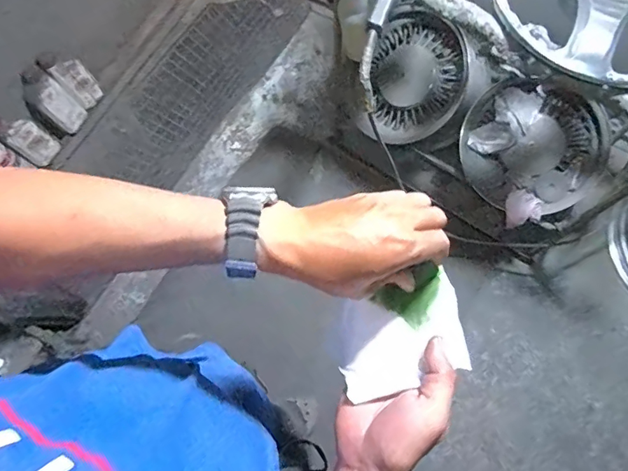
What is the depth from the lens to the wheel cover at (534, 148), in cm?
122.5
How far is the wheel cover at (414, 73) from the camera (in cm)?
126.8
